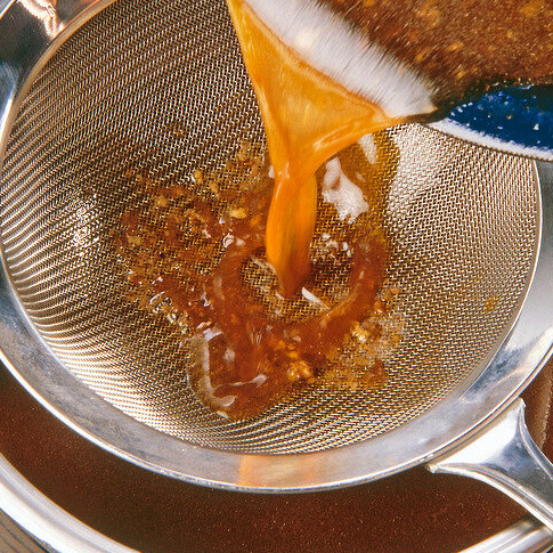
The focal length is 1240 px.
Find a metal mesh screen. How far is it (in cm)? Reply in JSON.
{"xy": [196, 129], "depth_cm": 33.6}
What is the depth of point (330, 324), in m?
0.324
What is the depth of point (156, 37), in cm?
32.0
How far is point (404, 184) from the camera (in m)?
0.335
